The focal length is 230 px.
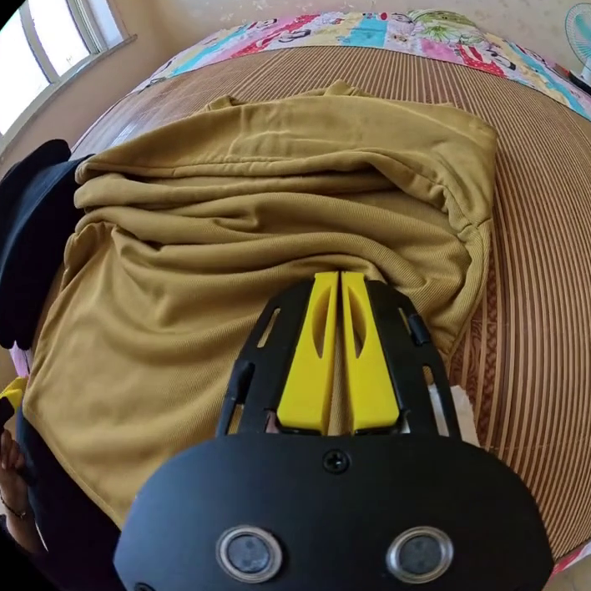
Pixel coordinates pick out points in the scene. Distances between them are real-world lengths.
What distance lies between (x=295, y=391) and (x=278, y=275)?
0.089 m

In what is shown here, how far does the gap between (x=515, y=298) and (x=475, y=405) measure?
3.90 inches

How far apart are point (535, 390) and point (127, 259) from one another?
35.7 centimetres

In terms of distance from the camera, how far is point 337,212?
0.147 metres

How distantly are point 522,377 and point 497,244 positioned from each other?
12.2 cm

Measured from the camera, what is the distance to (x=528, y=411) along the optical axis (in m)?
0.109

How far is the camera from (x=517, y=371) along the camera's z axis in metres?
0.123

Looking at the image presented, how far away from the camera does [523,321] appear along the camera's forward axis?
13.3 cm

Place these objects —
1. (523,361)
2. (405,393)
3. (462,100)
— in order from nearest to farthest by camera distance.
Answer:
(405,393)
(523,361)
(462,100)

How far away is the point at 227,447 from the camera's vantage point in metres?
0.051

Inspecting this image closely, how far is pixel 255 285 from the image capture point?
5.84 inches

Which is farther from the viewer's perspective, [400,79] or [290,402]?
[400,79]

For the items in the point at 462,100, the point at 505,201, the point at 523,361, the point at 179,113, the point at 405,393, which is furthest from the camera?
the point at 179,113

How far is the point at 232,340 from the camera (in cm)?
14.5

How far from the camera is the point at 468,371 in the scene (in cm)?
13.6

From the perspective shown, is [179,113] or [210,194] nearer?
[210,194]

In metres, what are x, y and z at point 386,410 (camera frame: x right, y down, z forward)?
(0.025, 0.033, 0.060)

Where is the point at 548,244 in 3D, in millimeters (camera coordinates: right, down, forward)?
(255, -50, 144)

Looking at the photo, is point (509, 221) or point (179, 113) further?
point (179, 113)

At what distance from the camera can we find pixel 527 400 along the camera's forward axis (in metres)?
0.113

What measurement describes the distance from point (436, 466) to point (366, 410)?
25 mm

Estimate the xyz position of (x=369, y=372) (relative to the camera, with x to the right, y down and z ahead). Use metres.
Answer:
(0.023, 0.025, 0.071)

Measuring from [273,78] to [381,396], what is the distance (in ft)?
1.811
